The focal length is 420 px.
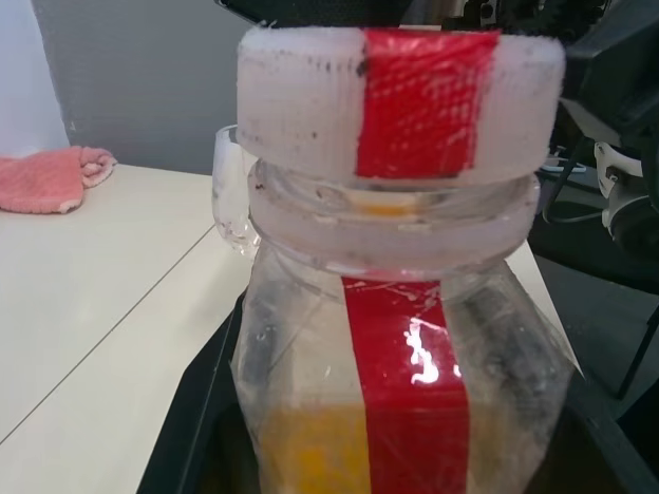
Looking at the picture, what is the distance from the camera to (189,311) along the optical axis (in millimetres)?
371

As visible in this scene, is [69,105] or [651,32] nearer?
[651,32]

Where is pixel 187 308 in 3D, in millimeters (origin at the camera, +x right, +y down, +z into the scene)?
(-128, 56, 375)

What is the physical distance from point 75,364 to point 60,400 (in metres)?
0.03

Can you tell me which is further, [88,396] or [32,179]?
[32,179]

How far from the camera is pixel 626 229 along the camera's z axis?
27.7 cm

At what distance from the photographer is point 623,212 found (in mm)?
275

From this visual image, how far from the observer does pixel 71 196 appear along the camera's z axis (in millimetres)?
543

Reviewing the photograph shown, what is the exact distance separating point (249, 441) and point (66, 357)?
0.33 meters

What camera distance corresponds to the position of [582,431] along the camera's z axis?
0.06 meters

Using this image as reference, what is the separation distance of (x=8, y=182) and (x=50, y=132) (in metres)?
0.22

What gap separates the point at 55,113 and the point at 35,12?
6.33 inches

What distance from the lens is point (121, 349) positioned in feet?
1.07

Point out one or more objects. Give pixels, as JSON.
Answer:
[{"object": "glass", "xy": [233, 205]}]

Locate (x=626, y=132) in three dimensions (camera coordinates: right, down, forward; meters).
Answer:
(0.055, -0.021, 0.076)

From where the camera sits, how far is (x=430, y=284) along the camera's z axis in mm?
61

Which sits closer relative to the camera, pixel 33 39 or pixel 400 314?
pixel 400 314

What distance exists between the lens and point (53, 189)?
554mm
